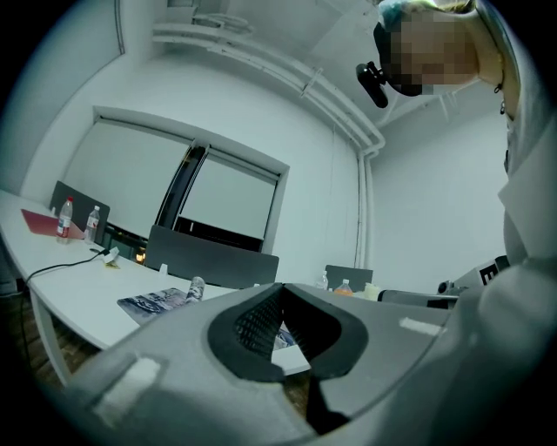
Can you see whether the spot at pixel (207, 298) or the spot at pixel (297, 155) is farther from the camera?
Of the spot at pixel (207, 298) and the spot at pixel (297, 155), the more remote from the camera is the spot at pixel (297, 155).
the depth at the spot at pixel (323, 266)? (in metres)
From the look of it, the spot at pixel (323, 266) is 1.127 meters from the camera.
How long would a straight line from the spot at pixel (323, 266) to the spot at pixel (245, 272) be? (in metres)
Measured in 3D, the distance from the spot at pixel (323, 266) to the spot at pixel (245, 272) is 0.721 meters.
How far back from the lens is the spot at pixel (355, 187)? (in metres)
In this image, the depth of the spot at pixel (355, 187) is roughly 1.551 meters.
